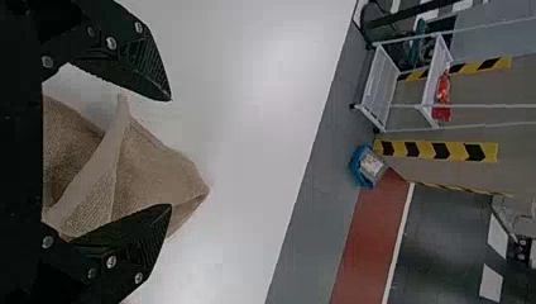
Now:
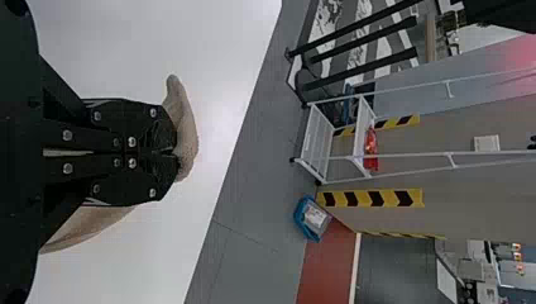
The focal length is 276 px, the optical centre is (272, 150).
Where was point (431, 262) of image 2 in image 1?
[485, 217]
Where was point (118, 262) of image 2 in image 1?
[230, 211]
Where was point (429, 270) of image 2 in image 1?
[481, 224]
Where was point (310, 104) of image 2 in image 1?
[376, 44]
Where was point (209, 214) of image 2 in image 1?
[302, 169]
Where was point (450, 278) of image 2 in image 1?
[503, 233]
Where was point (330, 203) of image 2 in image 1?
[388, 152]
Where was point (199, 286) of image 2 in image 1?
hidden
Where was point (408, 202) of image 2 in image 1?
[480, 156]
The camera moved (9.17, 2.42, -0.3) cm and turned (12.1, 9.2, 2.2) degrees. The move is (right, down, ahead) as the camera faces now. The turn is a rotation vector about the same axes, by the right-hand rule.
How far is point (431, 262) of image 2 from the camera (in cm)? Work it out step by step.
Same point in image 1: (485, 217)
Lens distortion: small
With the camera's turn undone = (485, 217) rotated by (-12.1, -9.2, -2.2) degrees = (436, 265)
Disparity in x = 436 - 431 = 5 px, too small to triangulate
Depth ≈ 503.5 cm
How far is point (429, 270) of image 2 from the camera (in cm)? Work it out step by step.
Same point in image 1: (481, 224)
Lens distortion: small
With the camera's turn undone = (481, 224) rotated by (-12.1, -9.2, -2.2) degrees = (434, 272)
Disparity in x = 434 - 429 = 5 px, too small to triangulate
Depth ≈ 480.4 cm
